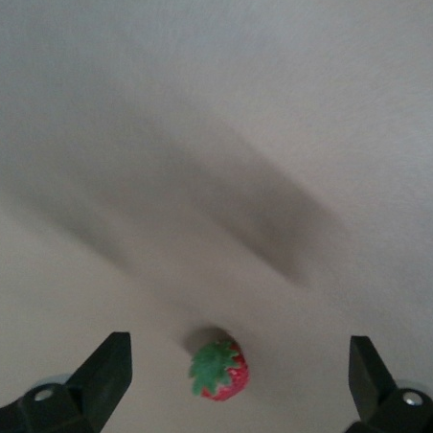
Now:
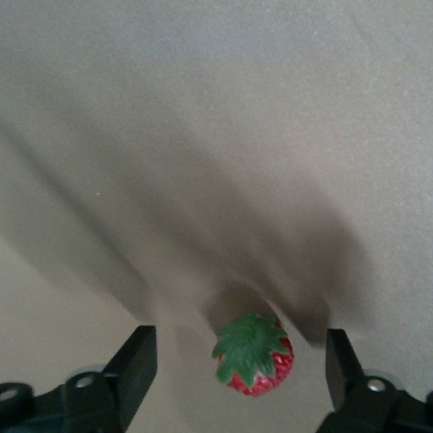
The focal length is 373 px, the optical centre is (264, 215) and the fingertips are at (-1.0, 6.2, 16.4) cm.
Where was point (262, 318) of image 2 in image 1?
[220, 344]
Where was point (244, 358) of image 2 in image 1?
[207, 376]
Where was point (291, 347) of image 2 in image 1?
[244, 360]
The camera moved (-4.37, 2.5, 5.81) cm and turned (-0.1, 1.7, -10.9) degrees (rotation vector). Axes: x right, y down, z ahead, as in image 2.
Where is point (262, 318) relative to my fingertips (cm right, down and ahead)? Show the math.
In image 1: (220, 344)
Lens distortion: small
Corrected for the turn = (220, 344) rotated by (0.1, -1.7, 10.9) degrees = (185, 332)
Parallax in x = 185 − 262 = -77 px
Pixels from centre = 185 − 264 = -79 px
Depth = (focal length × move right − pixels from centre × move ahead) ÷ parallax = (373 × (-4.37) − (-79) × 5.81) ÷ (-77) = (-1630.01 − (-458.99)) ÷ (-77) = -1171.02 ÷ (-77) = 15.2 cm
Right of the camera = (x − centre x) × depth ÷ focal length = (262 − 264) × 15.2 ÷ 373 = -0.1 cm
Down from the camera = (y − centre y) × depth ÷ focal length = (318 − 215) × 15.2 ÷ 373 = 4.2 cm
From the fingertips = (right, down, depth) − fingertips = (-0.1, 4.2, 15.2) − (-1.0, 6.2, 16.4) = (0.9, -2.0, -1.2) cm
Would closing now pinch that exact spot? no
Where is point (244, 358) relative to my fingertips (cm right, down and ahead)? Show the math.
In image 1: (207, 376)
Lens distortion: small
Corrected for the turn = (207, 376) rotated by (0.1, -1.7, 10.9) degrees = (166, 361)
Parallax in x = 166 − 244 = -78 px
Pixels from centre = 166 − 264 = -98 px
Depth = (focal length × move right − pixels from centre × move ahead) ÷ parallax = (373 × (-4.37) − (-98) × 5.81) ÷ (-78) = (-1630.01 − (-569.38)) ÷ (-78) = -1060.63 ÷ (-78) = 13.6 cm
Right of the camera = (x − centre x) × depth ÷ focal length = (244 − 264) × 13.6 ÷ 373 = -0.7 cm
Down from the camera = (y − centre y) × depth ÷ focal length = (358 − 215) × 13.6 ÷ 373 = 5.2 cm
From the fingertips = (right, down, depth) − fingertips = (-0.7, 5.2, 13.6) − (-1.0, 6.2, 16.4) = (0.3, -1.0, -2.8) cm
Would closing now pinch that exact spot? maybe
